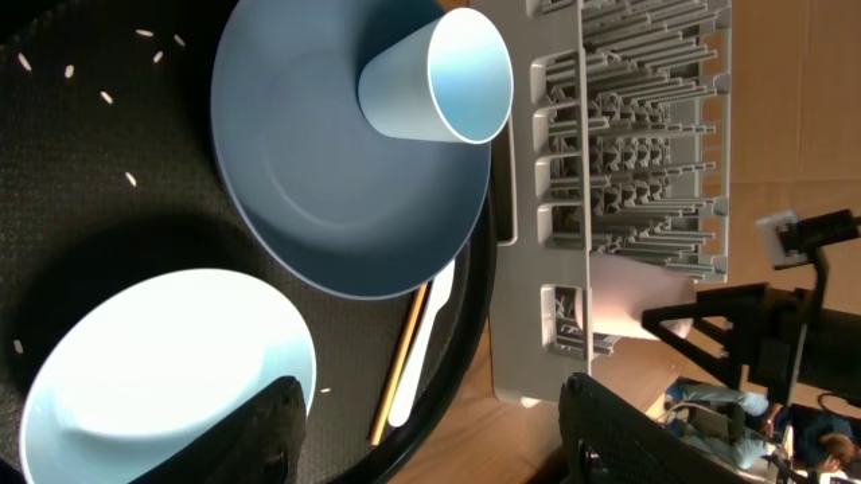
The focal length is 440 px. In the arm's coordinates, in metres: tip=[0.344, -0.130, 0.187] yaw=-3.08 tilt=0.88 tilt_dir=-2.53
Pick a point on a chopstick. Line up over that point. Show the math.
Chopstick: pixel (408, 334)
Going straight down, the gripper lands at: (175, 296)
Gap right in the image ≈ 0.162 m
Gap up in the image ≈ -0.048 m
Image right, in the arm's axes = (cos(yaw), sin(yaw)) = (cos(-3.08), sin(-3.08)) = (-0.998, -0.062)
Image up, in the arm's axes = (-sin(yaw), cos(yaw)) = (0.062, -0.998)
Move = gap right · image right + gap up · image up = 0.162 · (-0.998, -0.062) + (-0.048) · (0.062, -0.998) = (-0.165, 0.038) m
New position = tip + move = (0.344, -0.130) + (-0.165, 0.038) = (0.179, -0.092) m
Length of the move = √((-0.165)² + 0.038²) = 0.169 m
Lined up before moving (within 0.02 m)? 0.169 ≥ 0.02, so no
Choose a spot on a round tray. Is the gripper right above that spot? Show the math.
Round tray: pixel (117, 214)
Going straight down, the gripper lands at: (175, 296)
Gap right in the image ≈ -0.023 m
Gap up in the image ≈ 0.042 m
Image right, in the arm's axes = (cos(yaw), sin(yaw)) = (cos(-3.08), sin(-3.08)) = (-0.998, -0.062)
Image up, in the arm's axes = (-sin(yaw), cos(yaw)) = (0.062, -0.998)
Move = gap right · image right + gap up · image up = -0.023 · (-0.998, -0.062) + 0.042 · (0.062, -0.998) = (0.026, -0.040) m
New position = tip + move = (0.344, -0.130) + (0.026, -0.040) = (0.370, -0.170) m
Length of the move = √(0.026² + (-0.040)²) = 0.048 m
Lined up (within 0.02 m)? 0.048 ≥ 0.02, so no
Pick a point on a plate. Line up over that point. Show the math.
Plate: pixel (357, 200)
Going straight down, the gripper lands at: (175, 296)
Gap right in the image ≈ 0.117 m
Gap up in the image ≈ 0.054 m
Image right, in the arm's axes = (cos(yaw), sin(yaw)) = (cos(-3.08), sin(-3.08)) = (-0.998, -0.062)
Image up, in the arm's axes = (-sin(yaw), cos(yaw)) = (0.062, -0.998)
Move = gap right · image right + gap up · image up = 0.117 · (-0.998, -0.062) + 0.054 · (0.062, -0.998) = (-0.113, -0.061) m
New position = tip + move = (0.344, -0.130) + (-0.113, -0.061) = (0.231, -0.191) m
Length of the move = √((-0.113)² + (-0.061)²) = 0.128 m
Lined up before moving (within 0.02 m)? 0.128 ≥ 0.02, so no
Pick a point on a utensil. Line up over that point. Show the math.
Utensil: pixel (440, 301)
Going straight down, the gripper lands at: (175, 296)
Gap right in the image ≈ 0.197 m
Gap up in the image ≈ -0.026 m
Image right, in the arm's axes = (cos(yaw), sin(yaw)) = (cos(-3.08), sin(-3.08)) = (-0.998, -0.062)
Image up, in the arm's axes = (-sin(yaw), cos(yaw)) = (0.062, -0.998)
Move = gap right · image right + gap up · image up = 0.197 · (-0.998, -0.062) + (-0.026) · (0.062, -0.998) = (-0.198, 0.014) m
New position = tip + move = (0.344, -0.130) + (-0.198, 0.014) = (0.146, -0.116) m
Length of the move = √((-0.198)² + 0.014²) = 0.198 m
Lined up before moving (within 0.02 m)? 0.198 ≥ 0.02, so no
